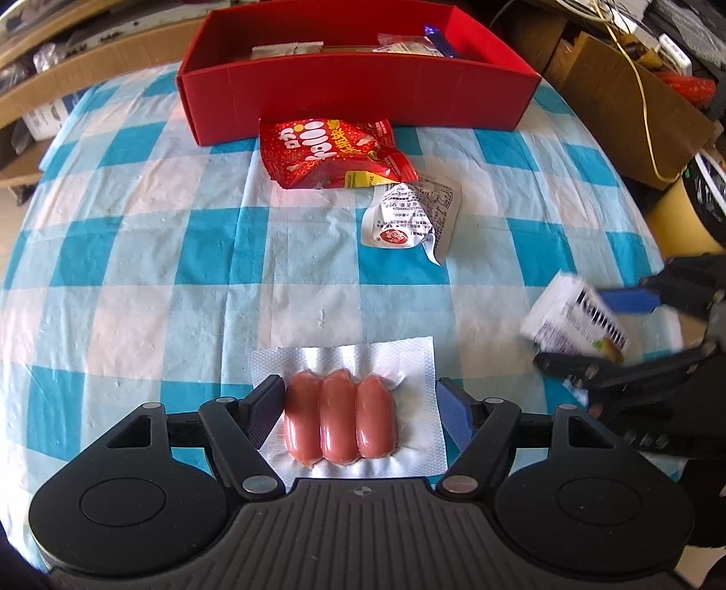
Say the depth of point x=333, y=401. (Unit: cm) 14.1 centimetres
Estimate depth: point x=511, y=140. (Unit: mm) 268 millimetres
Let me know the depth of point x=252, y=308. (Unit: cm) 18.0 centimetres
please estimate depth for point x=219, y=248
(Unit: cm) 19.2 centimetres
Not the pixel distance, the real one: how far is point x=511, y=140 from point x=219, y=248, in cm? 26.6 centimetres
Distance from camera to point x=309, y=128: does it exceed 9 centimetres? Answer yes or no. yes
